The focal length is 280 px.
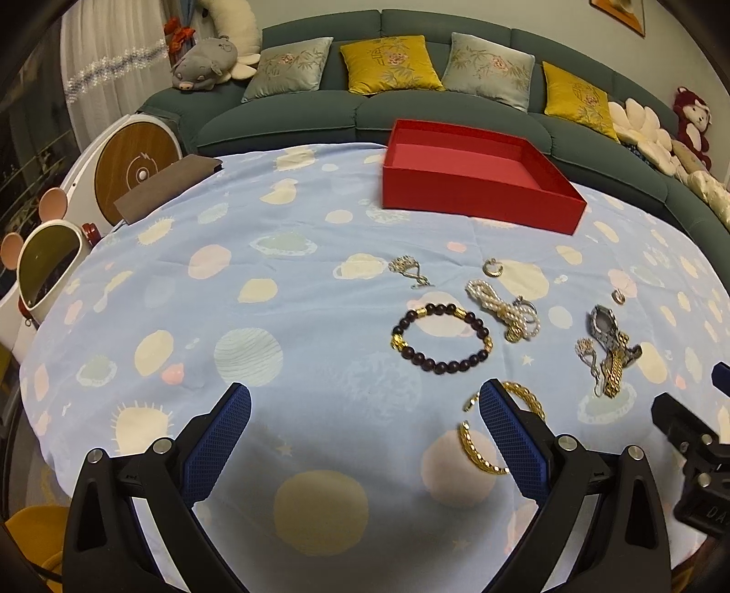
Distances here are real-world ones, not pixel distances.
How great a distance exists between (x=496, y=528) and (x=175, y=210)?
0.493 m

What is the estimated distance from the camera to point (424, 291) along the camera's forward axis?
0.706ft

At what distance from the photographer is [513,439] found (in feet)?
0.252

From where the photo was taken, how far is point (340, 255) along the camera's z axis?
0.809ft

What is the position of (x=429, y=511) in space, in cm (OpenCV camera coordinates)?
(3.3, 10.7, 11.7)

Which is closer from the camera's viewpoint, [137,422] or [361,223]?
[137,422]

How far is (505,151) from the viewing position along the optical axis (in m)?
0.402

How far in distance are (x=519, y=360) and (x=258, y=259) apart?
0.765 feet

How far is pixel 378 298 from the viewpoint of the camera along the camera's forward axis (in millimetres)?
212

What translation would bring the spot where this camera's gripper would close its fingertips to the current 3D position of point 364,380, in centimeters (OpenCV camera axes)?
(-0.1, 1.1, 4.0)

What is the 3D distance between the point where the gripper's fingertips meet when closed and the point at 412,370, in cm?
5.2

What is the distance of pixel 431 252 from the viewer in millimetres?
246

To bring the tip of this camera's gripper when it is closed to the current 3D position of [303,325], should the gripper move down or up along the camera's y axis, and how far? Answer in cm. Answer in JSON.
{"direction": "up", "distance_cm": 2.2}

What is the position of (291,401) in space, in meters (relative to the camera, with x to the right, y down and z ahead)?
(-0.046, 0.058, 0.161)

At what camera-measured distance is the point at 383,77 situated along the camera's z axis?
2.980 feet

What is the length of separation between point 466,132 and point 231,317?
0.455 meters

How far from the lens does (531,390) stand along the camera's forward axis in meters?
0.158

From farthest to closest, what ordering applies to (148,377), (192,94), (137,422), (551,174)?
(192,94)
(551,174)
(148,377)
(137,422)

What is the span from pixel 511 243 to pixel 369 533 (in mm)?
271

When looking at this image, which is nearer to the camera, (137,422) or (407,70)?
(137,422)

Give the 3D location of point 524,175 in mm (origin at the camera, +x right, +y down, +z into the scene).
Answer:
(257, -212, 372)

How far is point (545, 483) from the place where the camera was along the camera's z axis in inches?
2.14

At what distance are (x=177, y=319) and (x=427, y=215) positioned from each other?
0.866 ft

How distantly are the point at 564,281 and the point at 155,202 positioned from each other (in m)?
0.565

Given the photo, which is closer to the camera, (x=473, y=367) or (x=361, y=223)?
(x=473, y=367)

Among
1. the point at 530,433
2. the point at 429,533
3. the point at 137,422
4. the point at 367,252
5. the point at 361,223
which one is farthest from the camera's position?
the point at 361,223

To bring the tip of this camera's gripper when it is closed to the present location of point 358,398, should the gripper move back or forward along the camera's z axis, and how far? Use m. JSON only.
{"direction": "forward", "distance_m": 0.032}
